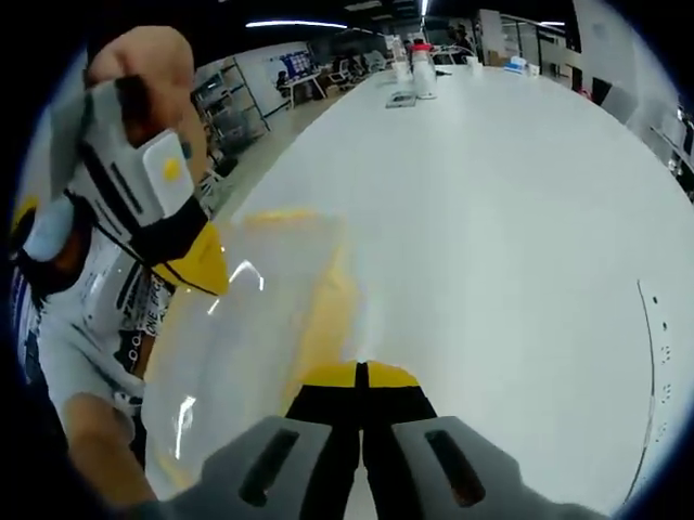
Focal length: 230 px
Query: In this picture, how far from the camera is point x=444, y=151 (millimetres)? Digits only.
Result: 292
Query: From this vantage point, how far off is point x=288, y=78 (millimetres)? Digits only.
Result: 3828
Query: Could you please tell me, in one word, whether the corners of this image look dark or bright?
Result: Dark
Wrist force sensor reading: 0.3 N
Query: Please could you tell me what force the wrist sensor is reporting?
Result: 0.3 N
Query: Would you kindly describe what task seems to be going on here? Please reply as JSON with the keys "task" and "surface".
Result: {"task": "handling a translucent sheet-like item with yellowish edges using grippers", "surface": "white tabletop"}
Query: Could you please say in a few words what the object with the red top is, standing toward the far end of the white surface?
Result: A bottle with a red cap
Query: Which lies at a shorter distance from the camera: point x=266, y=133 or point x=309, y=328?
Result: point x=309, y=328
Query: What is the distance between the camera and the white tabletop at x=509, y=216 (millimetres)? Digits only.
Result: 194
